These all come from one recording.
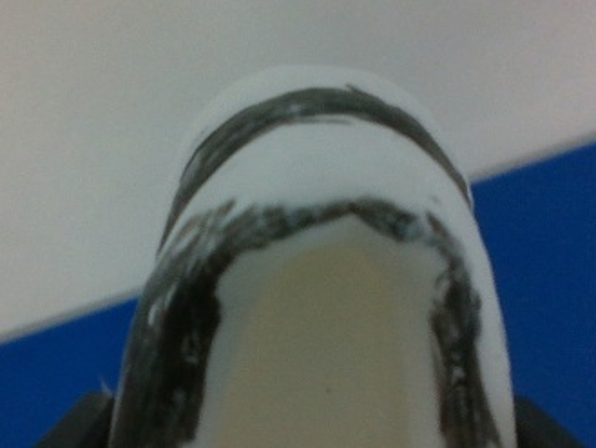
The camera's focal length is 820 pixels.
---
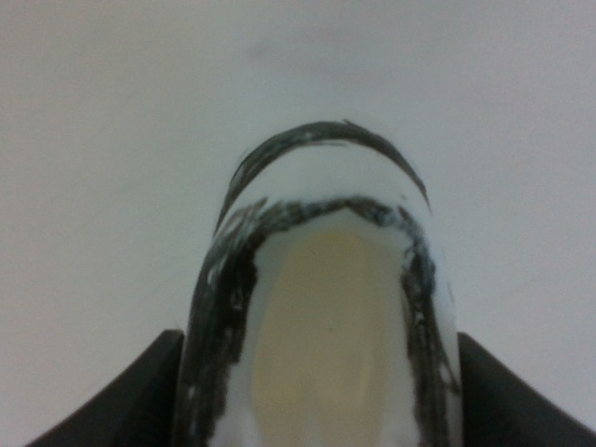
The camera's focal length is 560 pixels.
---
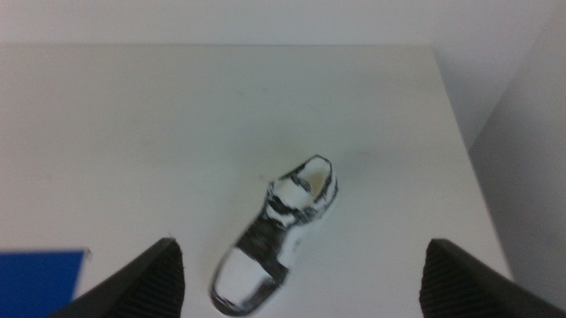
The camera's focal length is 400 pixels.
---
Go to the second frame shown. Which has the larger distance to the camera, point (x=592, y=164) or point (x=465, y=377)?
Point (x=592, y=164)
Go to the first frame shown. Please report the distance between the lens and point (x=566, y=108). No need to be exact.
19 cm
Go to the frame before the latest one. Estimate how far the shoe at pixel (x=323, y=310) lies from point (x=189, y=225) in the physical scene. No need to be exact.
11 cm
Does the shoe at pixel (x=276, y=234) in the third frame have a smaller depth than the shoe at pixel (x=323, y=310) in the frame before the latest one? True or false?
False
